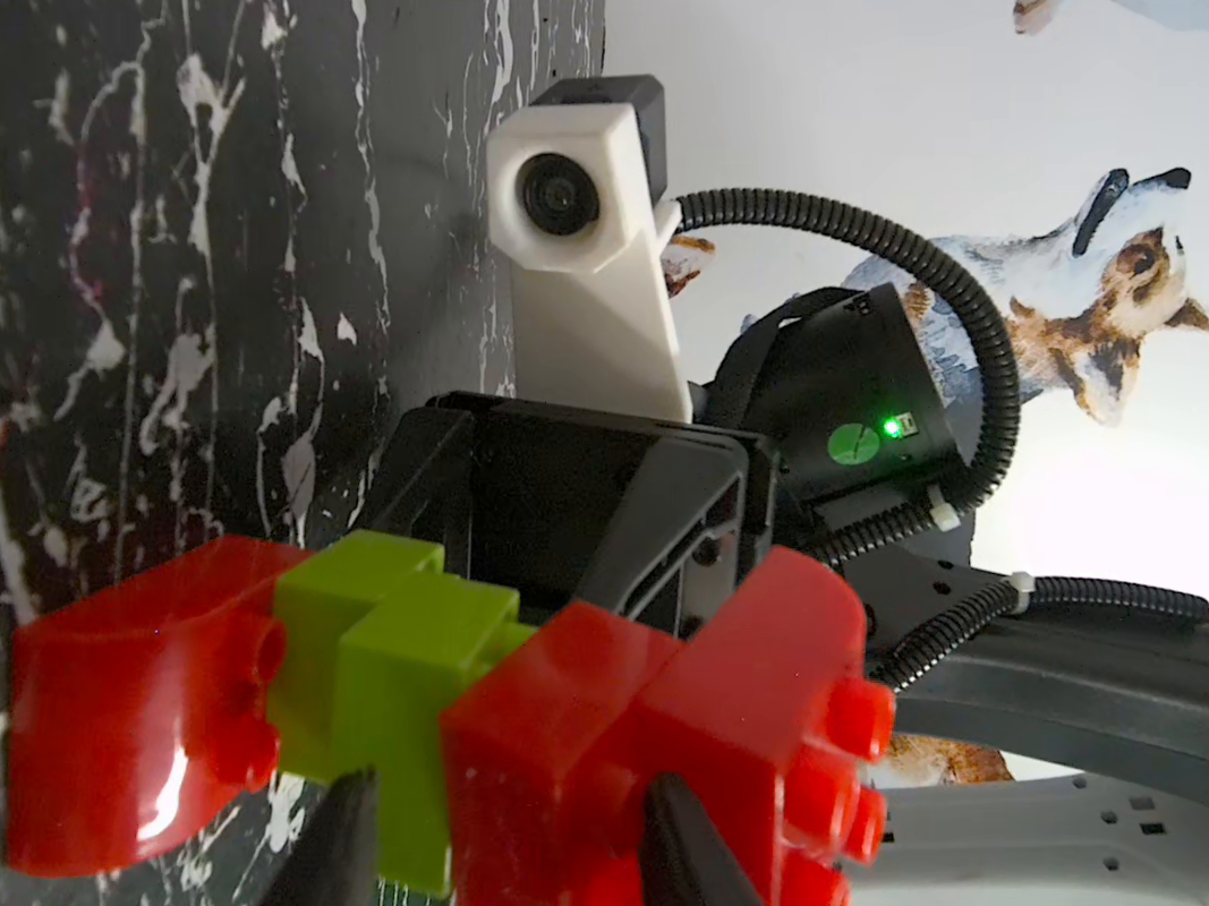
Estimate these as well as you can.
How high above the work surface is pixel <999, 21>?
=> It's 25.6 centimetres up.
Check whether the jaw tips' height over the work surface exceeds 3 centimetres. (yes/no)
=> Yes.
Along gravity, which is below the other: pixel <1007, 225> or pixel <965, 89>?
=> Pixel <965, 89> is lower.
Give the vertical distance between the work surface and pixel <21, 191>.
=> Its height is 0.0 centimetres.
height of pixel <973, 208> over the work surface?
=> Its height is 26.6 centimetres.
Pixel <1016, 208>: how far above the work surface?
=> It's 29.4 centimetres up.
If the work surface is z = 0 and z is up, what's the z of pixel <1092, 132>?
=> It's 32.8 centimetres up.
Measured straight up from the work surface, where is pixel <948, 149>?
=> It's 24.2 centimetres up.
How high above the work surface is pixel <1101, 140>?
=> Its height is 33.4 centimetres.
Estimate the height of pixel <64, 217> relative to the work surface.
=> It's 0.0 centimetres up.
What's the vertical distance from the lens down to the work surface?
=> The camera is at 7.9 centimetres.
